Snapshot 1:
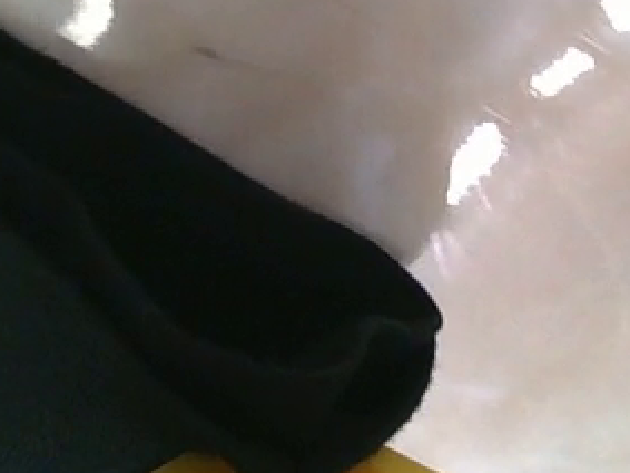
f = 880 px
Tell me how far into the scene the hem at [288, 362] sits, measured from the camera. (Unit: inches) 4.1
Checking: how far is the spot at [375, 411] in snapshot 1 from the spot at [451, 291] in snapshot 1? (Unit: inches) 0.7
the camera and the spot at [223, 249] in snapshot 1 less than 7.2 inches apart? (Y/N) Y.
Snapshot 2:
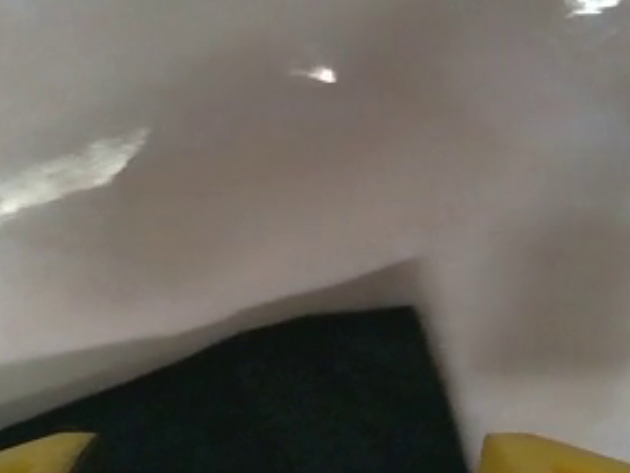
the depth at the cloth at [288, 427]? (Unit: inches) 4.4
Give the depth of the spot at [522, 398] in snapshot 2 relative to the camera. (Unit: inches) 4.2
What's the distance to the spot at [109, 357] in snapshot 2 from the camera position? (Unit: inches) 4.4
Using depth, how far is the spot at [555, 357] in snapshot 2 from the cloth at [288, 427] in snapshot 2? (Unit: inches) 1.3
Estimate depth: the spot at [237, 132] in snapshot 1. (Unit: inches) 3.8
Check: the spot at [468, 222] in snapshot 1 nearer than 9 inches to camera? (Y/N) Y.
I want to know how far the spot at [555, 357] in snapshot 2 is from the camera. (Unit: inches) 4.1
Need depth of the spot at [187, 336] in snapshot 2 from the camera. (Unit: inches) 4.3
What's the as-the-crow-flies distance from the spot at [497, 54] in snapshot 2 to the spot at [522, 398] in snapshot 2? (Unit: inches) 1.6
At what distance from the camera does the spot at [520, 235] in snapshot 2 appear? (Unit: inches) 3.9
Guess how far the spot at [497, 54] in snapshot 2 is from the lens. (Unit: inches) 3.6
